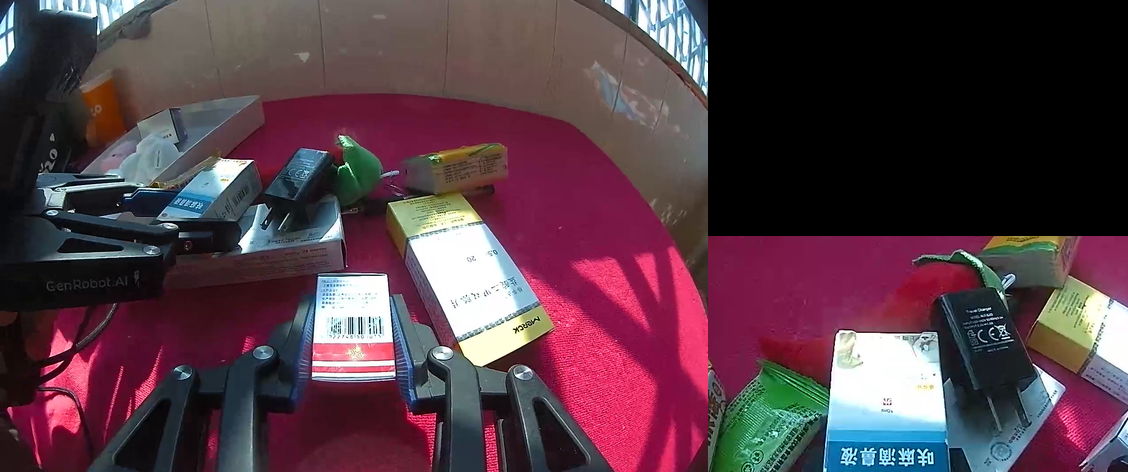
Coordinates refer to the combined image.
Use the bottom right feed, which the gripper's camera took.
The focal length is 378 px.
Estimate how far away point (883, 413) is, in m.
0.114
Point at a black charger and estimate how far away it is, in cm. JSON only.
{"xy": [984, 343], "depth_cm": 14.0}
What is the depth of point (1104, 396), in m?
0.185
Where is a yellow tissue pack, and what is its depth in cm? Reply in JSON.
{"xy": [1039, 239], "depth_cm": 20.1}
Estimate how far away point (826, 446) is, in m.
0.107
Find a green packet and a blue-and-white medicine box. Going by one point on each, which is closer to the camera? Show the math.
Green packet: pixel (763, 435), depth ≈ 15.2 cm
Blue-and-white medicine box: pixel (885, 435), depth ≈ 10.9 cm
Depths: 10.9 < 15.2
Closer to the camera: blue-and-white medicine box
